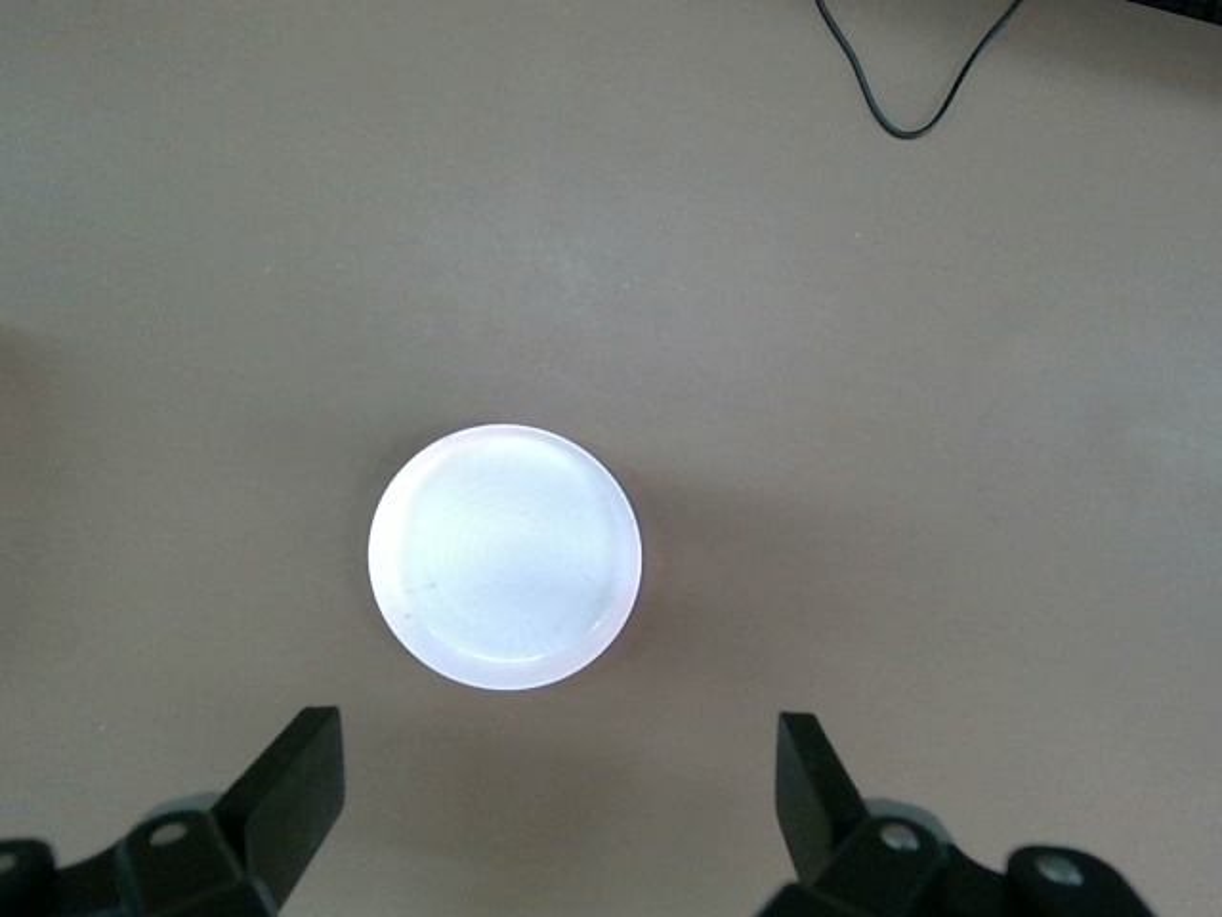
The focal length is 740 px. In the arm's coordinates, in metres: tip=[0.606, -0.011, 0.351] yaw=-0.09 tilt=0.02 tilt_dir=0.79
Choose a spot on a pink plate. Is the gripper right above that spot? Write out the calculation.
Pink plate: at (505, 554)
Spot straight below the gripper: (587, 500)
Gap right in the image ≈ -0.058 m
Gap up in the image ≈ -0.038 m
Image right, in the arm's axes = (cos(yaw), sin(yaw)) = (cos(-0.09), sin(-0.09)) = (0.996, -0.090)
Image up, in the arm's axes = (-sin(yaw), cos(yaw)) = (0.090, 0.996)
Move = gap right × image right + gap up × image up = -0.058 × (0.996, -0.090) + (-0.038) × (0.090, 0.996) = (-0.061, -0.033) m
Target = tip + move = (0.606, -0.011) + (-0.061, -0.033) = (0.545, -0.044) m
Distance to move = √((-0.061)² + (-0.033)²) = 0.069 m
Lined up (within 0.02 m)? 0.069 ≥ 0.02, so no
